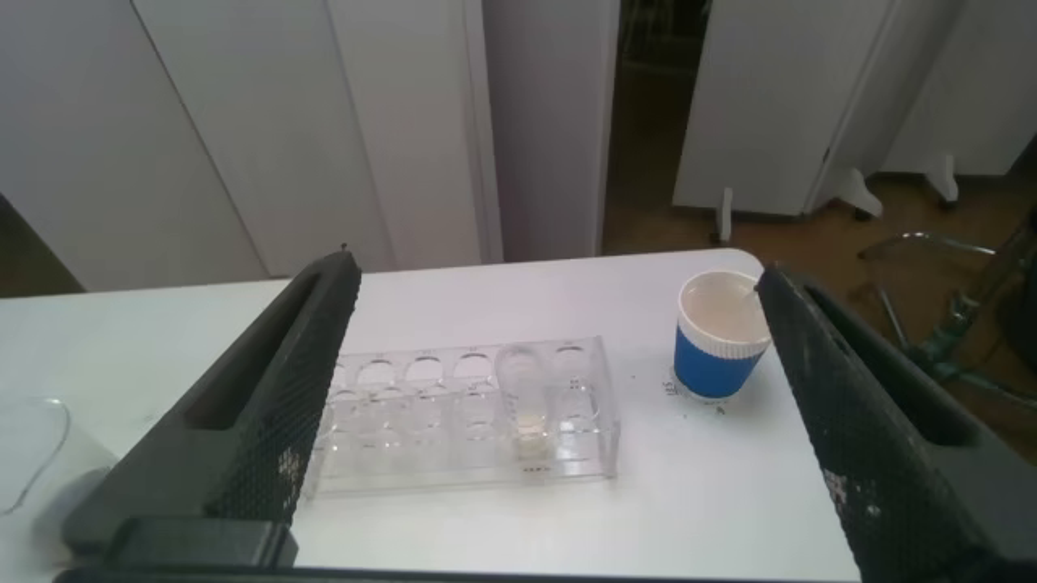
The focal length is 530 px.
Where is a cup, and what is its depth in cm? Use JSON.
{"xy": [721, 323], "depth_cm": 40.2}
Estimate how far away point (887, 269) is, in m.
1.49
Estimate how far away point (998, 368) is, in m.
1.24
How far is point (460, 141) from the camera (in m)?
1.02
